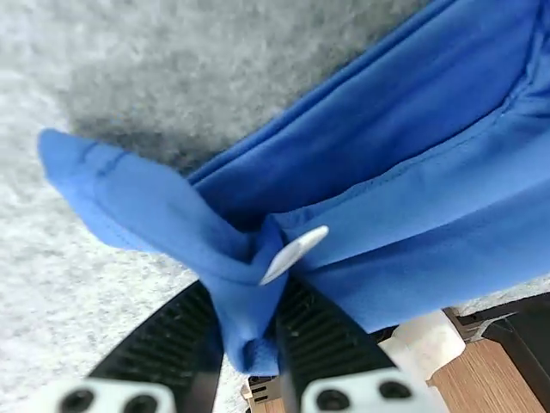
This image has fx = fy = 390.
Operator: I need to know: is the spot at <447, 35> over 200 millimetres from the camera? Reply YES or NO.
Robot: NO.
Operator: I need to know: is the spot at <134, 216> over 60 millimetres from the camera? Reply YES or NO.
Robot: YES.
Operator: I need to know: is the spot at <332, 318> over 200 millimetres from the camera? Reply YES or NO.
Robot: NO.
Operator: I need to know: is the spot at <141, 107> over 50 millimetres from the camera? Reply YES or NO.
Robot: YES.
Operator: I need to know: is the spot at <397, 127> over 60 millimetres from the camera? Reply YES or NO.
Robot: YES.
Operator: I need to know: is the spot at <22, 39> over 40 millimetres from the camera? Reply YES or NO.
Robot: YES.
